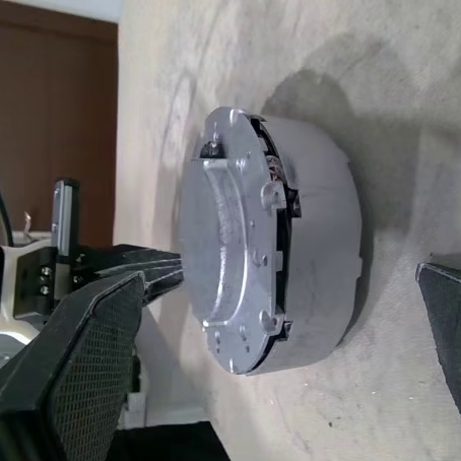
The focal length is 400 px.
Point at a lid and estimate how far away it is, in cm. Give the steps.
Location: (220, 245)
Edge pixels: (227, 368), (236, 108)
Span in the image = sqrt((236 - 227)**2 + (368 - 108)**2) = 260 px
Actual span ~ 8.1 cm
Distance from the camera = focal length * actual span / span in the image = 400 * 8.1 / 260 = 12.5 cm
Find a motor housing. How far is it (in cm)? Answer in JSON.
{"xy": [322, 255], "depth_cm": 10.4}
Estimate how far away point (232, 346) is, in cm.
12.6
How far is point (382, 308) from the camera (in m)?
0.113
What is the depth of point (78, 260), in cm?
21.1
